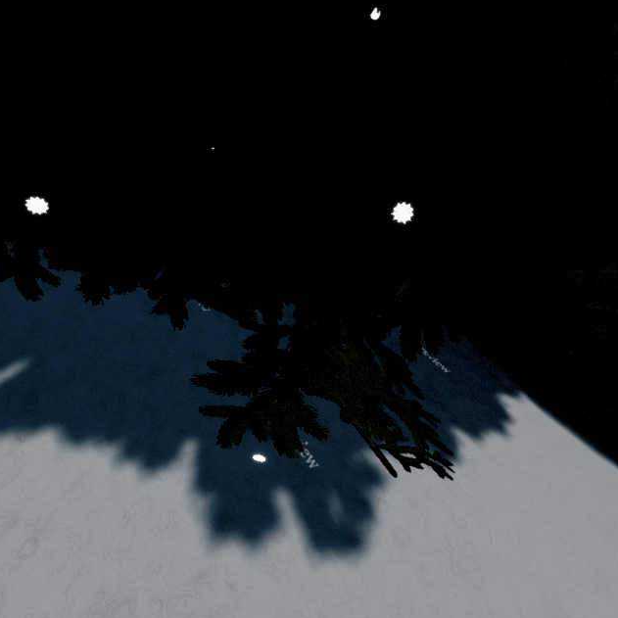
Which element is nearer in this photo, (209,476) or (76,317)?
(209,476)

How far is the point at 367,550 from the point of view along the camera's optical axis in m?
2.68

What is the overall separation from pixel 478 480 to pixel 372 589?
1.66 m

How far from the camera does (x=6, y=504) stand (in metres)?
2.39

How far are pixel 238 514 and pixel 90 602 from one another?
1064mm

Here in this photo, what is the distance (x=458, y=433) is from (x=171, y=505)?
322 centimetres

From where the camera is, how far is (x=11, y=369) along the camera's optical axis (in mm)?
3203

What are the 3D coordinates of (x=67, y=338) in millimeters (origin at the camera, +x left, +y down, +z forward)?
(2804, 349, 3627)

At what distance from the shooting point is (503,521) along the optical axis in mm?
3130

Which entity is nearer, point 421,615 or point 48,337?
point 421,615

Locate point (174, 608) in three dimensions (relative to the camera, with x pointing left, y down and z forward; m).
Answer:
(0.93, 2.09, 2.17)

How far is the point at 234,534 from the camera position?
2.57 m

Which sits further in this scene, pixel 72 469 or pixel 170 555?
pixel 72 469

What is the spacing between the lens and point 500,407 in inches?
170

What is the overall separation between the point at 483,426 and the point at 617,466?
5.84 feet

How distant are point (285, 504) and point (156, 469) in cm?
120

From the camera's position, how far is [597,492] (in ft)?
11.9

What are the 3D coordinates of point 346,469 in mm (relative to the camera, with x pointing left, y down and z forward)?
(-378, 1641, 3182)

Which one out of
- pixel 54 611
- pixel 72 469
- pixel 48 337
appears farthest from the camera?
pixel 48 337

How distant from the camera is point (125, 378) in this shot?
3406mm

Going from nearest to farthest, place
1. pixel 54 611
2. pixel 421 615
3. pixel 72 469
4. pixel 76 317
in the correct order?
pixel 54 611 < pixel 421 615 < pixel 72 469 < pixel 76 317

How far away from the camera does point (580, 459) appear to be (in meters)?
3.93

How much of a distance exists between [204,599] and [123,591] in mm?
558
